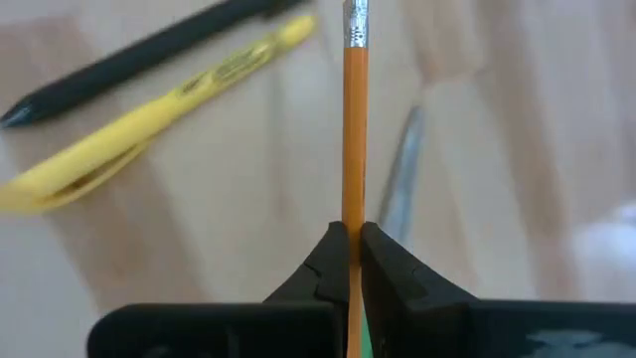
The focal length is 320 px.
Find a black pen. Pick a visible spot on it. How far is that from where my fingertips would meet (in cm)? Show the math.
Where the fingertips would meet: pixel (350, 236), depth ≈ 10.9 cm
Black pen: pixel (78, 88), depth ≈ 11.7 cm
Forward = object depth - fingertip depth = 11.7 - 10.9 = 0.8 cm
Right of the fingertips ≈ -9.9 cm
Down from the fingertips ≈ -5.3 cm
Distance = sqrt(forward^2 + right^2 + down^2) = sqrt(0.8^2 + (-9.9)^2 + (-5.3)^2) = 11.3 cm
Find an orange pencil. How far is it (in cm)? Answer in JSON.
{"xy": [350, 144], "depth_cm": 9.7}
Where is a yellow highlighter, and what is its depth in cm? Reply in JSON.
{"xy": [72, 173], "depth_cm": 11.6}
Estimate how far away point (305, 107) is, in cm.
14.9
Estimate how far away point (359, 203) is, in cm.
9.9
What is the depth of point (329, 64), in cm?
15.1
